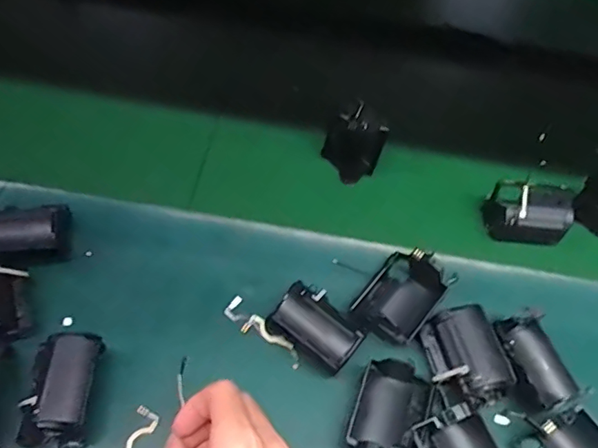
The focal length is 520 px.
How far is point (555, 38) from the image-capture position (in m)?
0.96

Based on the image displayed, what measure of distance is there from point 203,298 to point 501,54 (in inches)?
19.61

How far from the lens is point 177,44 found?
93.8cm

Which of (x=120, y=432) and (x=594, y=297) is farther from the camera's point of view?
(x=594, y=297)

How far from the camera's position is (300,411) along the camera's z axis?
0.38 m

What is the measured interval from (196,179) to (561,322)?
1.172ft

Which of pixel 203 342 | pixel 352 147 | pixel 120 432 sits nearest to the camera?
pixel 120 432

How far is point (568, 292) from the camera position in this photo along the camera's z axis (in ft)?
1.48

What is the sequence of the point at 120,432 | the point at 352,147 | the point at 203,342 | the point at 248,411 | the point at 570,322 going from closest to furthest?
the point at 248,411
the point at 120,432
the point at 203,342
the point at 570,322
the point at 352,147

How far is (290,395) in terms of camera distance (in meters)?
0.39

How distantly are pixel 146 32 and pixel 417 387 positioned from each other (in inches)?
29.96

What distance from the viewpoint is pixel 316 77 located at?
0.89m

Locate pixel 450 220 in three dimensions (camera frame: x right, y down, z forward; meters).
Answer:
(0.179, -0.004, 0.612)

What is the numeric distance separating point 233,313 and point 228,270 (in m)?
0.04

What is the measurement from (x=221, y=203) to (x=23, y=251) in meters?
0.19

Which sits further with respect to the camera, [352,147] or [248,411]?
[352,147]

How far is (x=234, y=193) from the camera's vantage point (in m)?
0.53

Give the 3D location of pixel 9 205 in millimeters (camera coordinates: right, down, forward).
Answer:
(-240, -16, 423)

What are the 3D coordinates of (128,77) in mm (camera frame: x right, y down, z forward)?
(-320, -275, 963)

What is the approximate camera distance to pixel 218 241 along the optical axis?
436mm

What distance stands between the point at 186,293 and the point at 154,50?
2.410 ft

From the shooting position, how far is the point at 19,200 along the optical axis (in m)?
0.43

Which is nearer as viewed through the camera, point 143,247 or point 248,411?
point 248,411
